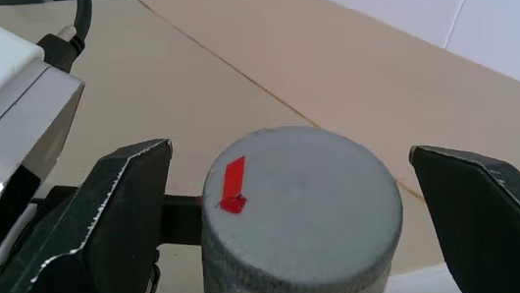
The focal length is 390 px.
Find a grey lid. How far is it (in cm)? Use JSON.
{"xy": [299, 206], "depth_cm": 7.5}
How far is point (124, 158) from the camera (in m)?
0.076
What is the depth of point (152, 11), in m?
0.645
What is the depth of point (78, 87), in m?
0.116
